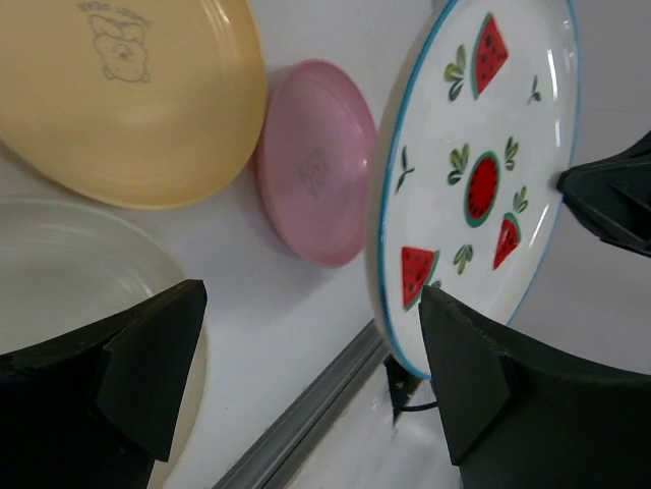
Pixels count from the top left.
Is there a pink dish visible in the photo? Yes, a pink dish is visible in the photo.
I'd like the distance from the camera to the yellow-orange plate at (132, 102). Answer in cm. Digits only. 24.6
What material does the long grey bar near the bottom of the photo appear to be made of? Metal, possibly aluminium
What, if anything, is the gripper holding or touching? A patterned plate
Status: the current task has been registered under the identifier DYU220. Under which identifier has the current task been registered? The current task has been registered under the identifier DYU220.
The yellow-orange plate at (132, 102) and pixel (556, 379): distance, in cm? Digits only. 26.5
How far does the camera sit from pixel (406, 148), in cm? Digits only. 15.6
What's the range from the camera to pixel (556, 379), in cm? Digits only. 6.3
